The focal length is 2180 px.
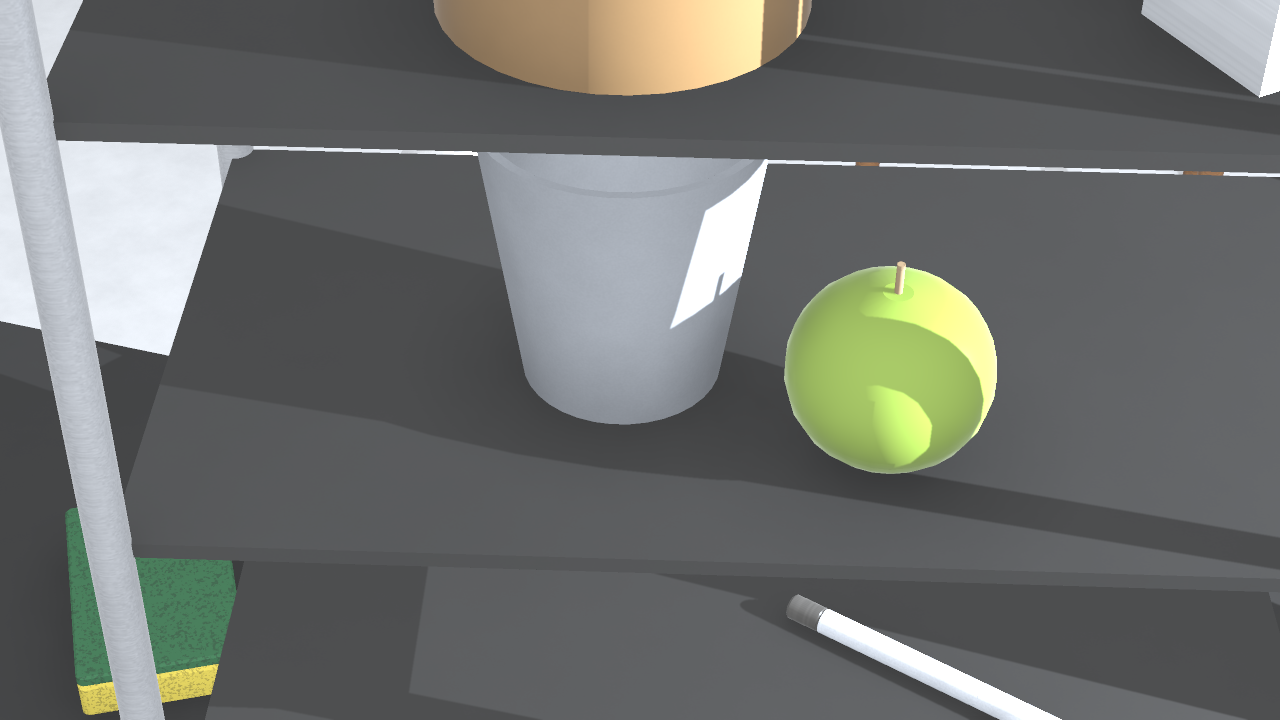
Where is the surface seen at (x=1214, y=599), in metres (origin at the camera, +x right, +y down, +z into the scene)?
(0.219, 0.091, 0.832)

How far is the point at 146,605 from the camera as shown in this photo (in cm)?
99.8

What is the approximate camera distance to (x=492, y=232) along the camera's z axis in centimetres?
76.3

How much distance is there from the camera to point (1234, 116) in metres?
0.556

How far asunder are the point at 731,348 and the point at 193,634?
1.241ft

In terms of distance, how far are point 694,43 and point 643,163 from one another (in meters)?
0.150

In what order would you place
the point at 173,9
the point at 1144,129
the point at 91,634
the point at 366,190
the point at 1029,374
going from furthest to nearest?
the point at 91,634, the point at 366,190, the point at 1029,374, the point at 173,9, the point at 1144,129

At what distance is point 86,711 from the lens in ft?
3.202

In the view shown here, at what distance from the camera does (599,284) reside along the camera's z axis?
0.639 m

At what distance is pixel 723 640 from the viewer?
81.2cm

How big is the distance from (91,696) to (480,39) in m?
0.508

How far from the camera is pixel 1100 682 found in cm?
79.8

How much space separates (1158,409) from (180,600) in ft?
1.626

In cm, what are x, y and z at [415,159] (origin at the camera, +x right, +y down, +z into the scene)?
(-8.2, -7.4, 79.9)

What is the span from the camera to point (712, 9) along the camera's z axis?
55.1cm

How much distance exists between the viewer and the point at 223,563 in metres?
1.020

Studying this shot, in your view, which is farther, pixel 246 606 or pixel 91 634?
pixel 91 634

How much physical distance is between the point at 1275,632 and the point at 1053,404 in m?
0.187

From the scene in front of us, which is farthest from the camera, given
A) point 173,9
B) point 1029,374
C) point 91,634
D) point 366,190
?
point 91,634

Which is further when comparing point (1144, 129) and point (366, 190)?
point (366, 190)

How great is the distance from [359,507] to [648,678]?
0.184 m

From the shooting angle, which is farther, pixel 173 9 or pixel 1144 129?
pixel 173 9

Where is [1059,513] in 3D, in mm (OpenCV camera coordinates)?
(126, 46, 654)
